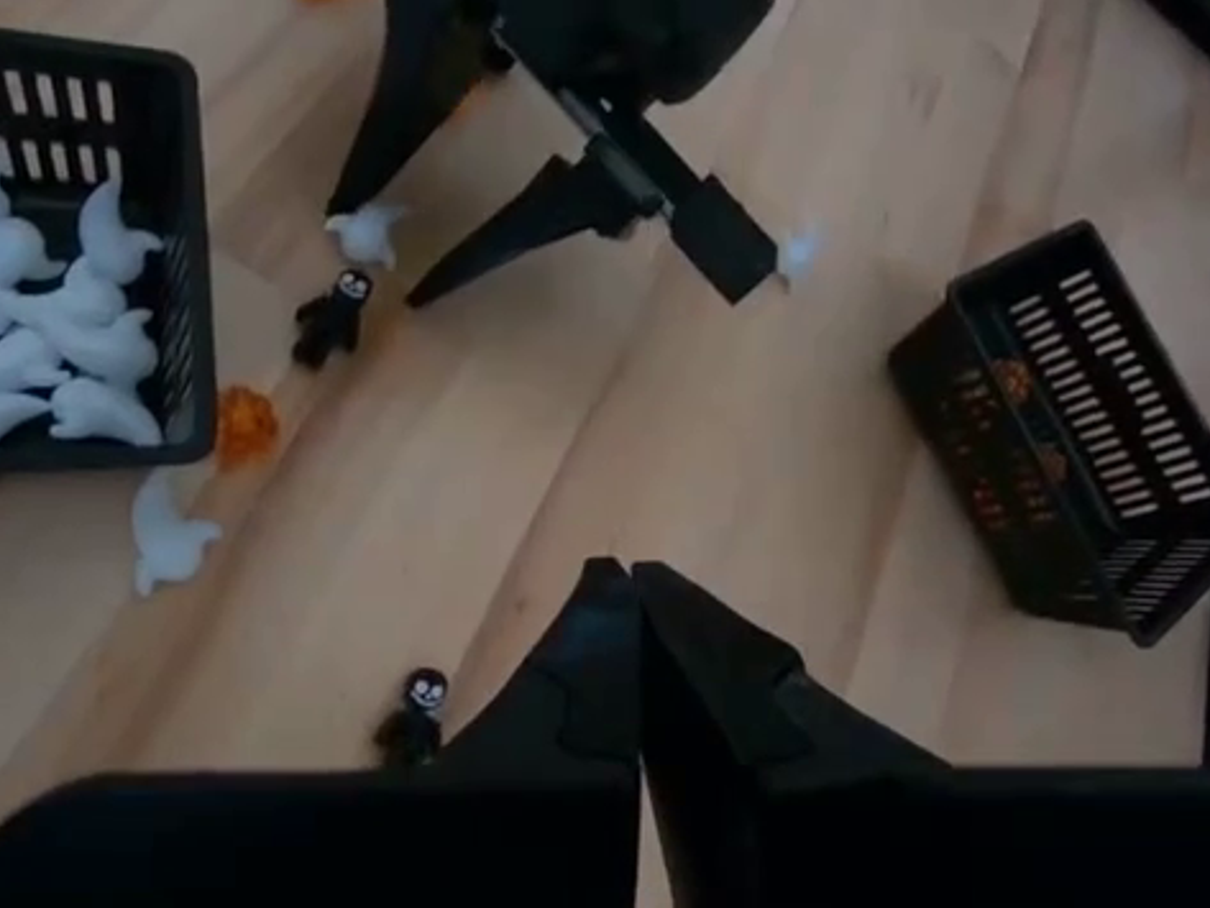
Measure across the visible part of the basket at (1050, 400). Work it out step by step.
Physical size: about 11.2 cm
Edges: (964, 510), (1182, 392)
Size in pixels = sqrt((1182 - 964)^2 + (510 - 392)^2) = 248 px
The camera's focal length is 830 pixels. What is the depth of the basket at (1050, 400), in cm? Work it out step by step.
Depth = focal length * physical size / size in pixels = 830 * 11.2 / 248 = 37.5 cm
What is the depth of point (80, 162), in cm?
23.8
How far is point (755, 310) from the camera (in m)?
0.347
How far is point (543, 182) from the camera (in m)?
0.252
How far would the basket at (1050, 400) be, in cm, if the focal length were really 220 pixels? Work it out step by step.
Depth = focal length * physical size / size in pixels = 220 * 11.2 / 248 = 9.9 cm
